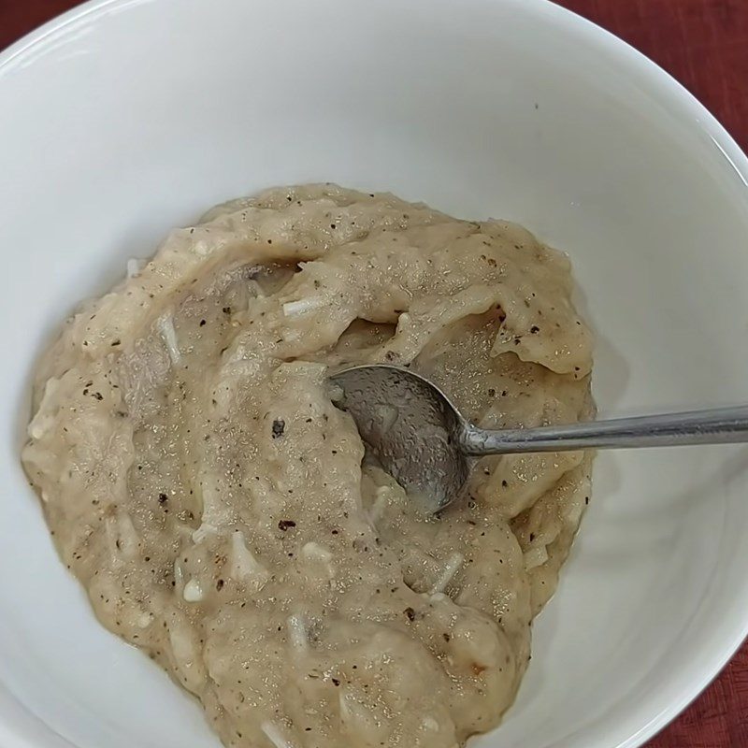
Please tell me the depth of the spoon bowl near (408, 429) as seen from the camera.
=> The depth is 0.296m.
